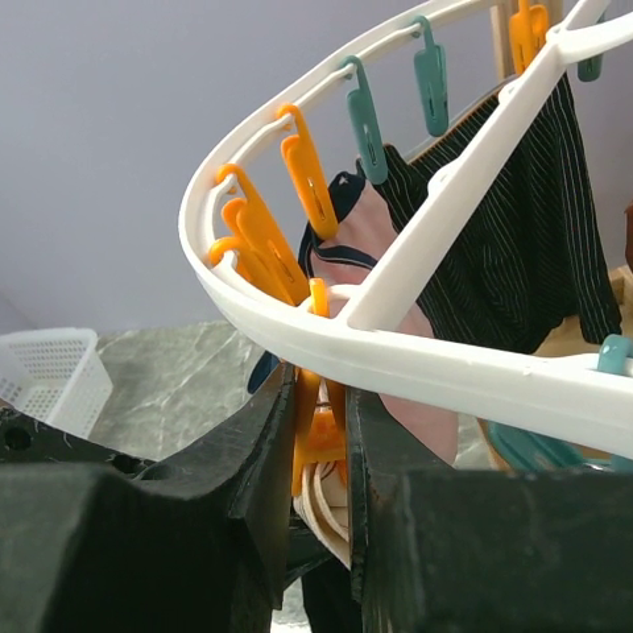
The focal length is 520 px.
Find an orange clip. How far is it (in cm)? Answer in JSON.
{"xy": [298, 150], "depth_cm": 25.3}
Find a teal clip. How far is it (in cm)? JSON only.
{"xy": [360, 102], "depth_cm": 28.2}
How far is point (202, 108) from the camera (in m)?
0.591
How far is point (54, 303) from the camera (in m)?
0.918
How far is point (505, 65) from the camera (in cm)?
37.1
